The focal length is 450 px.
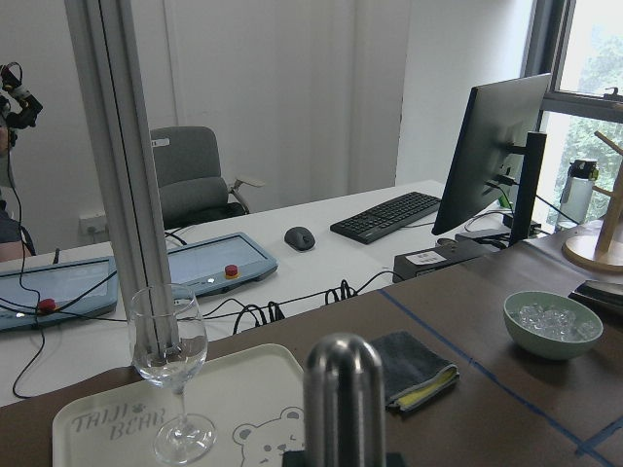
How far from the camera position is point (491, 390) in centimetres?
61.1

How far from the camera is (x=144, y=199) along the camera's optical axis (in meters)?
0.536

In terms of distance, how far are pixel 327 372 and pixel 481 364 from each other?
0.620 metres

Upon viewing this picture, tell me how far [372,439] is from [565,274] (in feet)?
3.061

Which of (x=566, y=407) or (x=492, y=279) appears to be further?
(x=492, y=279)

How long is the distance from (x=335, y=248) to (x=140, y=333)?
2.691ft

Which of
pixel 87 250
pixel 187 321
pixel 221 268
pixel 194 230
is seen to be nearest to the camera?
pixel 187 321

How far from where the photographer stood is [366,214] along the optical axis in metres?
1.407

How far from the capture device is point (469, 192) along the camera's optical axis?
100.4 cm

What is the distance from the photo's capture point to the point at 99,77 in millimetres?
474

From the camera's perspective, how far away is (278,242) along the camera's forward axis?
1.259m

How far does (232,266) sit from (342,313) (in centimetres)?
35.6

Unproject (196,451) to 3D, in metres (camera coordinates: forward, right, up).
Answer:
(0.515, -0.132, -0.246)

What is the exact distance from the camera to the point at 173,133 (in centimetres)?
206.4

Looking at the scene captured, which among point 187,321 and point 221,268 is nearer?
point 187,321

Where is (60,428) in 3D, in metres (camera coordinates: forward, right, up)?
(0.538, -0.300, -0.230)

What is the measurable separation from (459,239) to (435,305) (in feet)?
1.516

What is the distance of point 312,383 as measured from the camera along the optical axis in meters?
0.112

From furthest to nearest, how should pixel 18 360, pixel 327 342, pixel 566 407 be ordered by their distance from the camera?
pixel 18 360, pixel 566 407, pixel 327 342

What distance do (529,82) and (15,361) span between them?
1.221m

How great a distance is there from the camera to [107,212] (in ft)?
1.728

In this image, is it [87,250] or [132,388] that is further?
[87,250]

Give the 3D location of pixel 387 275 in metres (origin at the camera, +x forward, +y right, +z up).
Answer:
(1.089, 0.183, -0.095)
